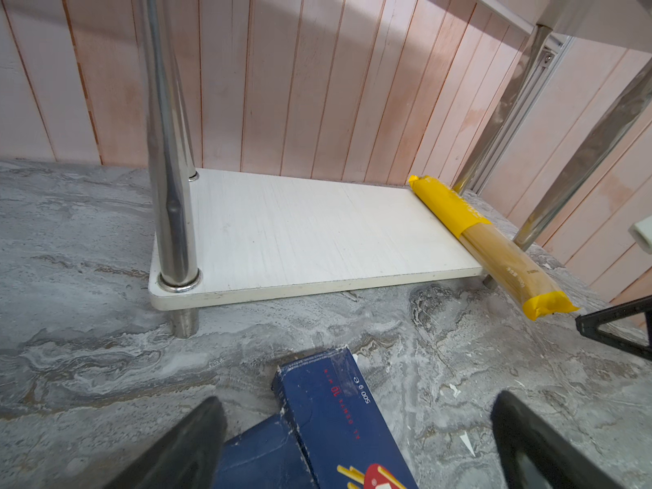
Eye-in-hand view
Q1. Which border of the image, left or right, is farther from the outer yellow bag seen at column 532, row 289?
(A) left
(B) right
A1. A

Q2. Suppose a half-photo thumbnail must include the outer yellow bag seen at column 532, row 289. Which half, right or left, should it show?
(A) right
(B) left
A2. A

